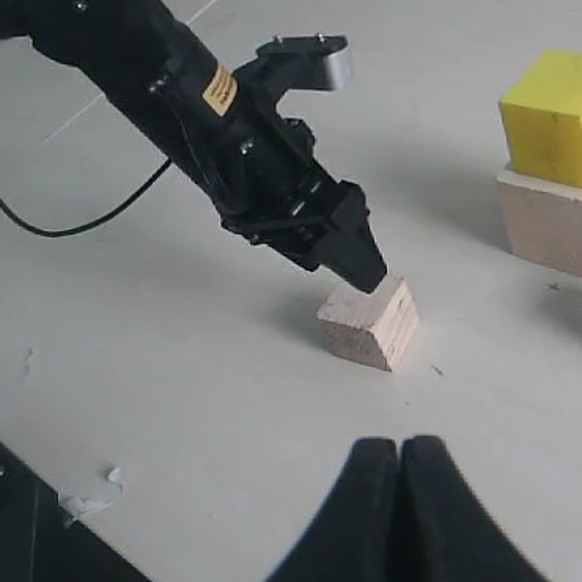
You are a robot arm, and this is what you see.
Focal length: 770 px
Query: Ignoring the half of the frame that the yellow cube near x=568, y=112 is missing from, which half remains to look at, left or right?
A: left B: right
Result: B
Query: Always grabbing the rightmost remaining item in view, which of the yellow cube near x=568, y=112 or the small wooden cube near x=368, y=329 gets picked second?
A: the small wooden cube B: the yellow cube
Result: A
